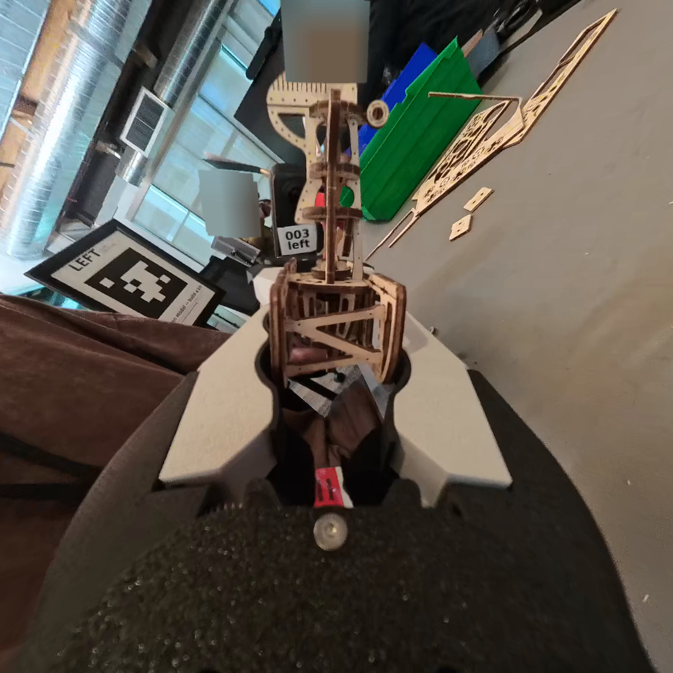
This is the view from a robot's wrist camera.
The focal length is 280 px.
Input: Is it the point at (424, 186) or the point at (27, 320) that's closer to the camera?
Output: point at (27, 320)
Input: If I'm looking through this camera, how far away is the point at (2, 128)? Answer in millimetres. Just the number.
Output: 2151
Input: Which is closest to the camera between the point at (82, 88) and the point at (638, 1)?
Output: point at (638, 1)
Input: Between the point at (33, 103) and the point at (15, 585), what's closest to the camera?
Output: point at (15, 585)
